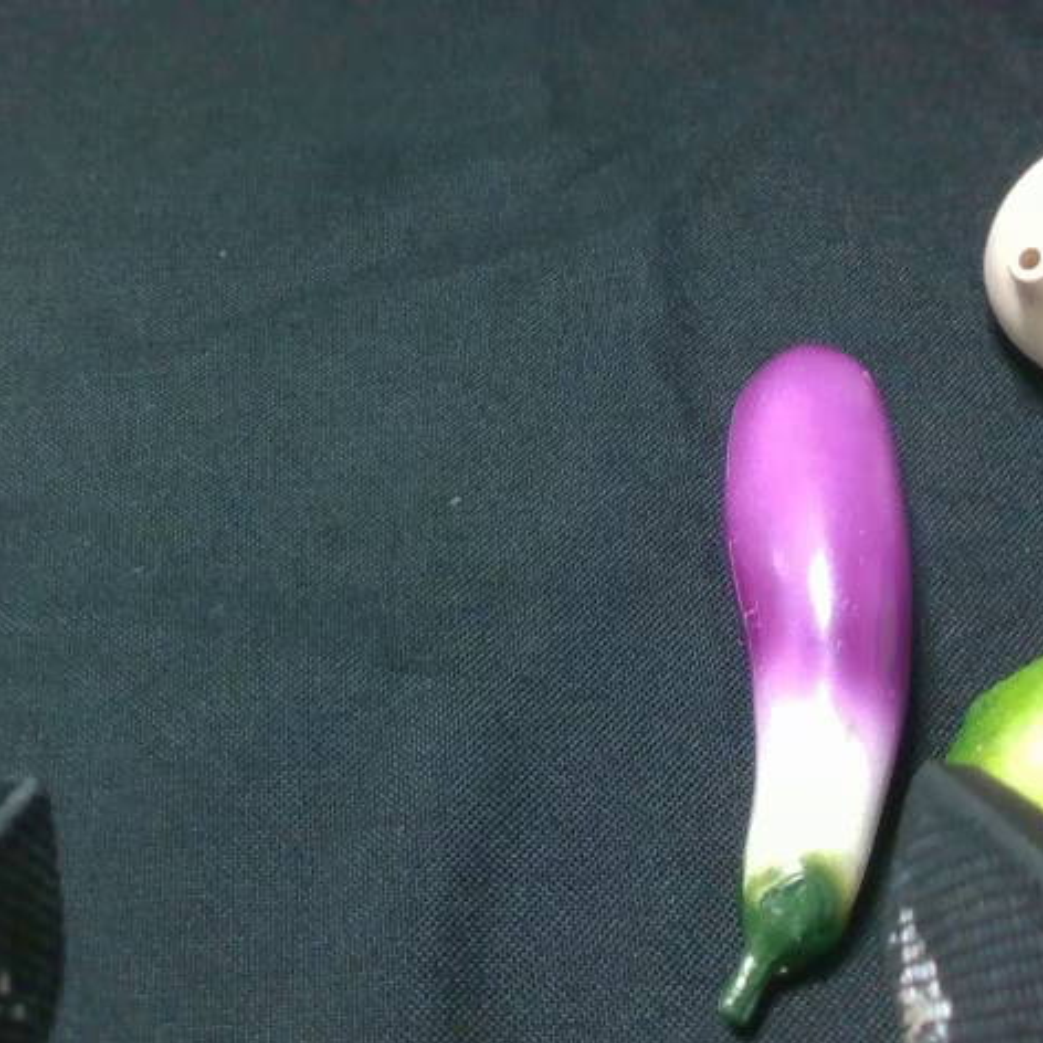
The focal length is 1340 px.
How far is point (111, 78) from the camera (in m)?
0.528
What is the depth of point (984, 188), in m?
0.484
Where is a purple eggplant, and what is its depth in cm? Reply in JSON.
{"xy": [818, 524], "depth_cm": 36.8}
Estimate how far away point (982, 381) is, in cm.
44.0
